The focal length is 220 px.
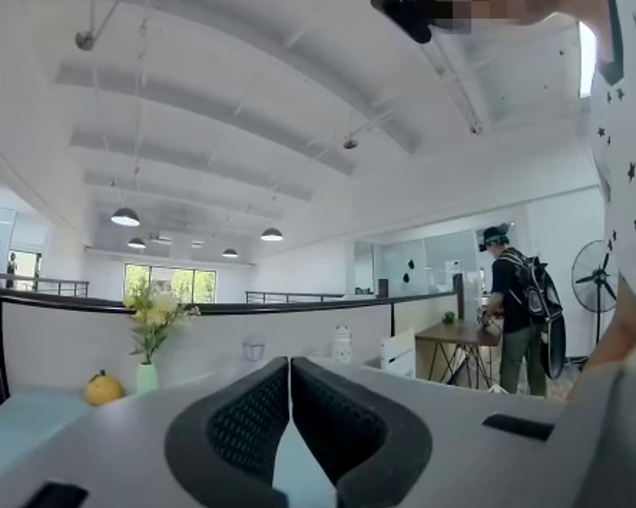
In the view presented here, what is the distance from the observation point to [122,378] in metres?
0.41

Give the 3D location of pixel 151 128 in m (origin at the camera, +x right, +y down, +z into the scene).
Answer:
(-2.669, -2.107, 2.607)

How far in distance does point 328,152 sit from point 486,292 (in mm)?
4382

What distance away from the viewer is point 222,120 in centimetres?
272.4

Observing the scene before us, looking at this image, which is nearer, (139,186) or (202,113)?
(202,113)

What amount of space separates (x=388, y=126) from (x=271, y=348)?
3.58 meters

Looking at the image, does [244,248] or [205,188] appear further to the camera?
[244,248]

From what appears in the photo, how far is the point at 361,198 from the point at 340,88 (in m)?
2.45

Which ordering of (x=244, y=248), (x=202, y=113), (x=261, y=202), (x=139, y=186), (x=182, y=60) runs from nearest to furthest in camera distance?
(x=182, y=60) → (x=202, y=113) → (x=139, y=186) → (x=261, y=202) → (x=244, y=248)

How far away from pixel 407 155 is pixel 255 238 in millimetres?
4558

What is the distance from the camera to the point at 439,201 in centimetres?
346.9

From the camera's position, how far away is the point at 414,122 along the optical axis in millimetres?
3060

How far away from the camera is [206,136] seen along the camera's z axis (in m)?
3.13

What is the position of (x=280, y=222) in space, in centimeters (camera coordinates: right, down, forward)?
(-113.3, -95.8, 640.9)

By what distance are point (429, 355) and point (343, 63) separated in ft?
10.22

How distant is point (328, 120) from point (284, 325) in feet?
11.09

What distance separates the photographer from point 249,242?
623.4 centimetres

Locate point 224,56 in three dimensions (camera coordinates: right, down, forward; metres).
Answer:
(-1.015, -2.345, 1.845)

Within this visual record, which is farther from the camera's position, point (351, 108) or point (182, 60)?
point (351, 108)

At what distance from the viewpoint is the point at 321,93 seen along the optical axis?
2409 mm

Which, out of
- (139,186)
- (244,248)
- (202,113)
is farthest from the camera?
(244,248)

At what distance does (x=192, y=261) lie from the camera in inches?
201.85

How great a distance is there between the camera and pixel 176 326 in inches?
21.83
